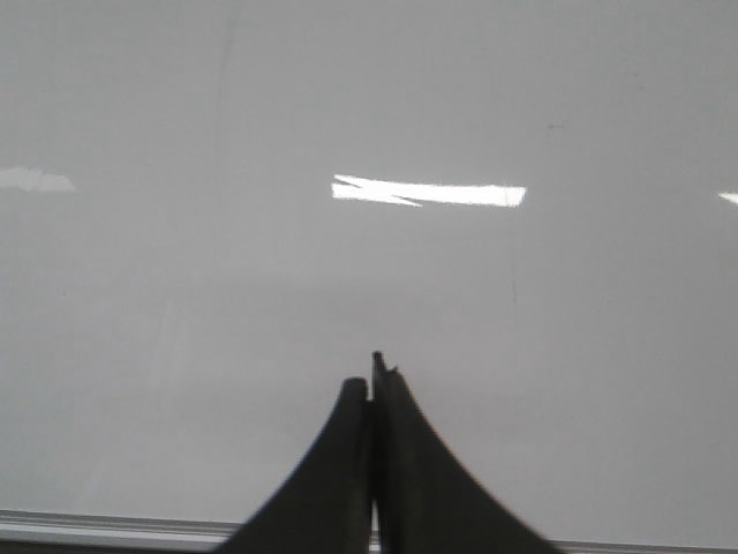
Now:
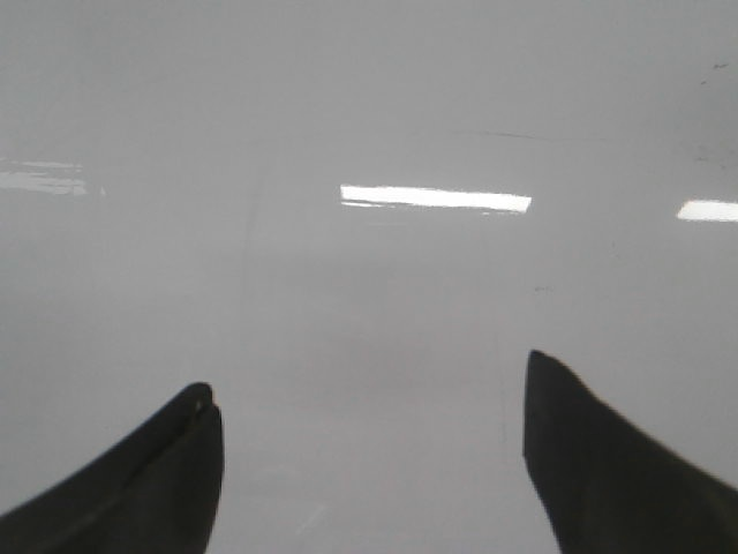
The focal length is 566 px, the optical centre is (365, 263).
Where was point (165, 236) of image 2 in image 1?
[128, 73]
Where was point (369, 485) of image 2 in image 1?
[362, 344]
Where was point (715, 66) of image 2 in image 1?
out of view
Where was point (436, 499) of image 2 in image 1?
[439, 357]
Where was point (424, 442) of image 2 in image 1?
[425, 295]
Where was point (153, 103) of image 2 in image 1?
out of view
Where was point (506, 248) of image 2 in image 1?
[516, 81]
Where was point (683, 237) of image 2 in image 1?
[712, 65]
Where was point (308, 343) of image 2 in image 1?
[291, 190]
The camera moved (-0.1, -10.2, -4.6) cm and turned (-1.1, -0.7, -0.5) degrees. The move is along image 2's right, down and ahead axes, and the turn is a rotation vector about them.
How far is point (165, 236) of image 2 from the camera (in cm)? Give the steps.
Match in image 1: (128, 73)
Lens distortion: small
With the camera's turn undone = (128, 73) rotated by (1.1, 0.7, 0.5) degrees = (136, 60)
Disparity in y = 60 − 236 = -176 px
Pixels from centre = 60 − 263 = -203 px
Depth = (focal length × move down − pixels from centre × move ahead) / disparity = (566 × (-10.2) − (-203) × (-4.6)) / (-176) = (-5773.2 − 933.8) / (-176) = -6707 / (-176) = 38.1 cm
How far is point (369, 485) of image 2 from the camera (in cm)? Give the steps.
Match in image 1: (362, 344)
Lens distortion: small
With the camera's turn undone = (362, 344) rotated by (1.1, 0.7, 0.5) degrees = (368, 333)
Disparity in y = 333 − 485 = -152 px
Pixels from centre = 333 − 263 = 70 px
Depth = (focal length × move down − pixels from centre × move ahead) / disparity = (566 × (-10.2) − 70 × (-4.6)) / (-152) = (-5773.2 − (-322)) / (-152) = -5451.2 / (-152) = 35.9 cm
